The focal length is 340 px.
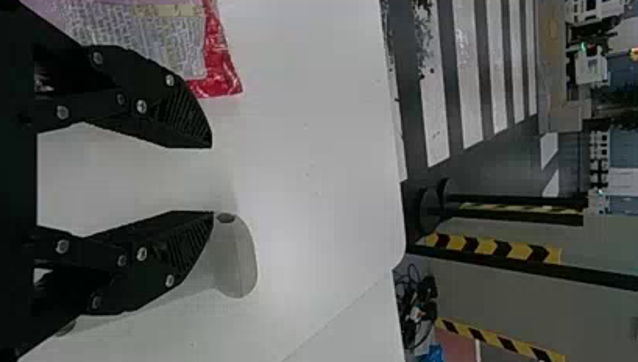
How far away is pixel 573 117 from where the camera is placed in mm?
5384

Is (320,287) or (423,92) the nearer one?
(320,287)

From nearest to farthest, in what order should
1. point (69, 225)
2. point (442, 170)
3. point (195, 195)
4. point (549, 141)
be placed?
point (69, 225) → point (195, 195) → point (442, 170) → point (549, 141)

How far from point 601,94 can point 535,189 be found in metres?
9.018

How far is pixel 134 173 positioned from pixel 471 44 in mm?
3445

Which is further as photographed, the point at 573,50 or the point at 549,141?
the point at 573,50

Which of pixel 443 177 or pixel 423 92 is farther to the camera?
pixel 443 177

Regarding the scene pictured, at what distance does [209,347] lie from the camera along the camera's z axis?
33.6 cm

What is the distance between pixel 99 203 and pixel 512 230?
8.185ft

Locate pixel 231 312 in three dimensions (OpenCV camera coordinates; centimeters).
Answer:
(-9.1, 13.8, 35.4)

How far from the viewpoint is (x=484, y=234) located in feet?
7.400

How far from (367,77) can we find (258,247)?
1.030ft

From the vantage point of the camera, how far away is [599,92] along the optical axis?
11392 millimetres

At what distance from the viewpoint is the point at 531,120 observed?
5.098 metres

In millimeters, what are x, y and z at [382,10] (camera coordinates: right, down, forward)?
(372, -997, 1955)

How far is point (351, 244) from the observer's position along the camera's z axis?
50.3 centimetres

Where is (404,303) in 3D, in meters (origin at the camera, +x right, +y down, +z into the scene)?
(0.544, 0.777, 2.147)

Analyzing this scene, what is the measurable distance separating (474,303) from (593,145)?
42.895ft

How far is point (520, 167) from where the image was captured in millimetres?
4580

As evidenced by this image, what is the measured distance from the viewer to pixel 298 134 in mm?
420

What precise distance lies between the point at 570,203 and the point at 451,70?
131.0 cm

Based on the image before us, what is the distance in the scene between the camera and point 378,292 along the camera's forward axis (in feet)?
2.115

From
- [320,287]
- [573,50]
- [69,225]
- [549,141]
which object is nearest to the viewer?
[69,225]
